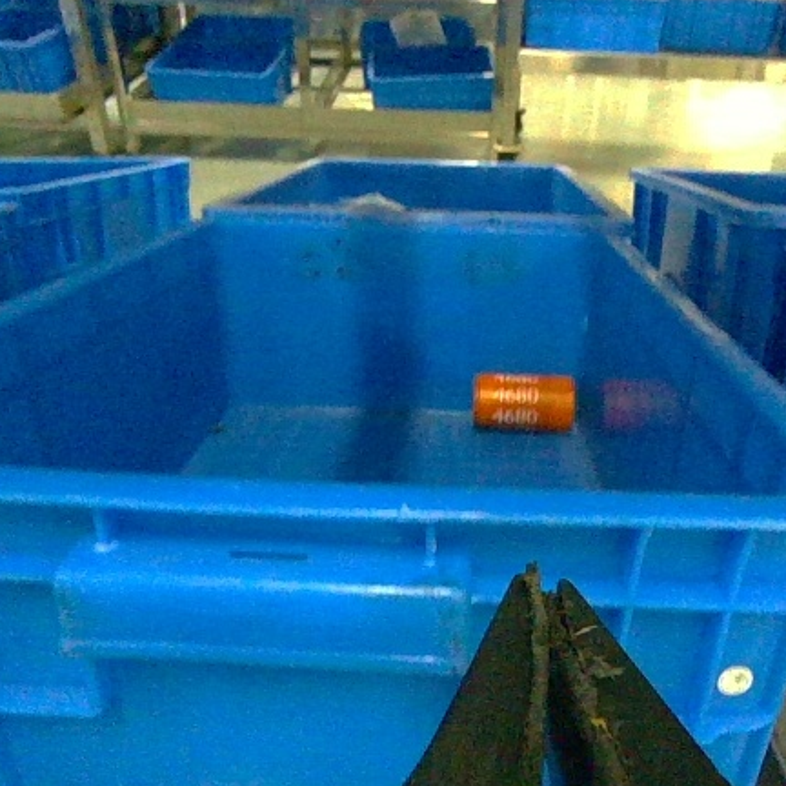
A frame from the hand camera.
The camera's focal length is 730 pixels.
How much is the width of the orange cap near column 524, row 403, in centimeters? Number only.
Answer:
4.2
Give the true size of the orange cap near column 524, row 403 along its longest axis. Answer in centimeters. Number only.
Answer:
7.9
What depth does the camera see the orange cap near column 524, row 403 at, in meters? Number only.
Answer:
0.563
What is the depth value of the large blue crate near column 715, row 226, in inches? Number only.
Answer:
26.3
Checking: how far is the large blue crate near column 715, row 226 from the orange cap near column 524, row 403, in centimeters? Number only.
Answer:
27.1
